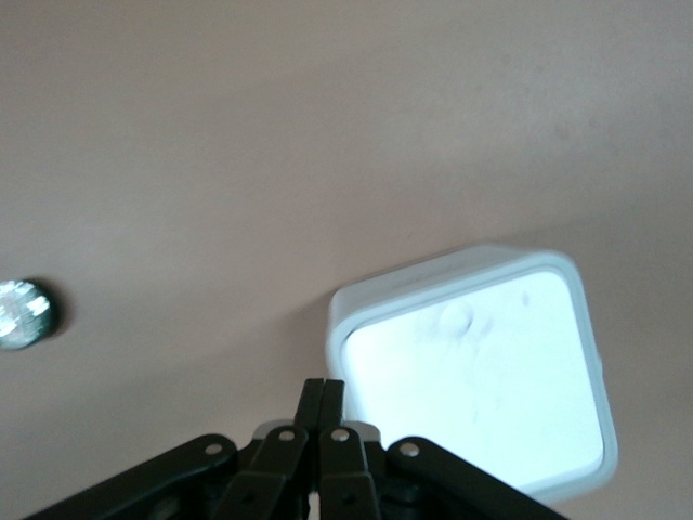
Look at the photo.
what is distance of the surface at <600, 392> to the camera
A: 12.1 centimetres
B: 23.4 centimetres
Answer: B: 23.4 centimetres
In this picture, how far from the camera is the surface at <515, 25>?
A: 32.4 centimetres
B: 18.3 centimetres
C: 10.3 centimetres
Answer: A: 32.4 centimetres
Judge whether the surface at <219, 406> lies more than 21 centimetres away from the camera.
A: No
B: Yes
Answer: B: Yes
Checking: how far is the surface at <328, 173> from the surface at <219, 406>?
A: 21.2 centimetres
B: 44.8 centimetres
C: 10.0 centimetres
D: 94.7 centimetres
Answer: A: 21.2 centimetres
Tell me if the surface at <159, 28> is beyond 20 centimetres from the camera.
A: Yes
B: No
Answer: A: Yes
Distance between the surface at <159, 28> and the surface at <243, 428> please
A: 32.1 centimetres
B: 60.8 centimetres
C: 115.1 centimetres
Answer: A: 32.1 centimetres
